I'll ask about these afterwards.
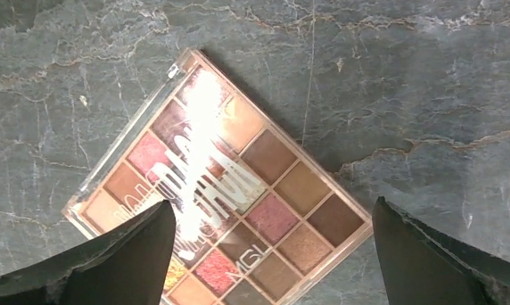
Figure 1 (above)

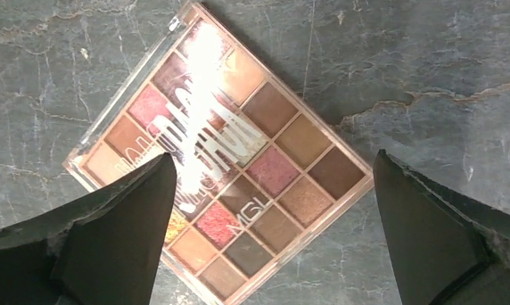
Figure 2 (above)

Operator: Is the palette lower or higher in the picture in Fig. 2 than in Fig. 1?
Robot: higher
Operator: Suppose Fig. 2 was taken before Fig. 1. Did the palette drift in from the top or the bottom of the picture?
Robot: the top
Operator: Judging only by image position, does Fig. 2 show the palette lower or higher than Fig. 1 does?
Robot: higher
